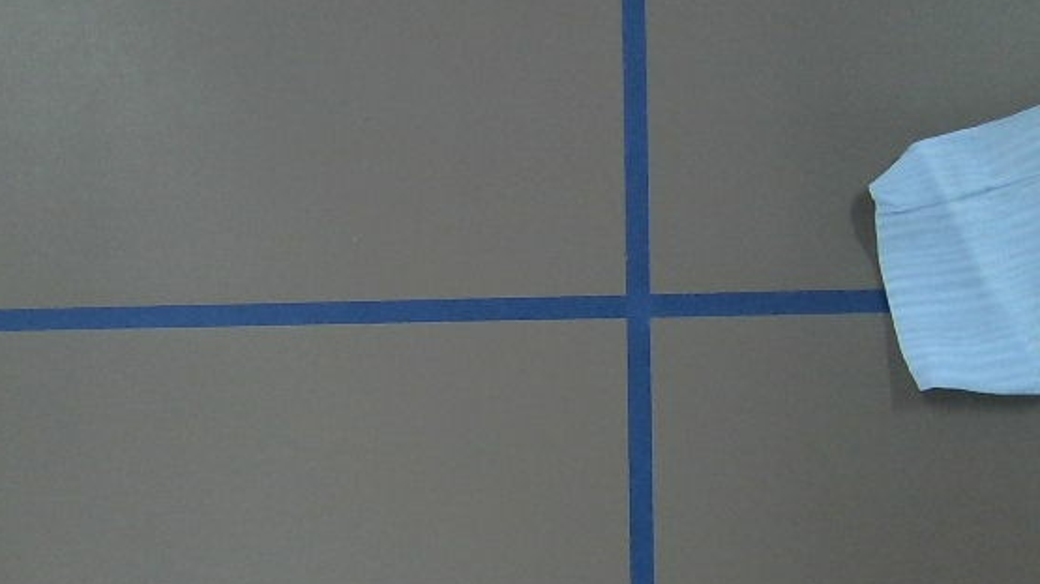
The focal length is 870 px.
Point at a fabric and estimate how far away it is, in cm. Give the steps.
Position in the image: (958, 201)
Opposite edges: (954, 133), (954, 388)
Span in the image = 388 - 133 = 255 px
Physical span ≈ 10.5 cm
Distance from the camera = focal length · physical span / span in the image = 870 · 10.5 / 255 = 35.8 cm
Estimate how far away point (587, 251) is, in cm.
37.6
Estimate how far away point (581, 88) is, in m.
0.377
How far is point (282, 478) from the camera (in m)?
0.389
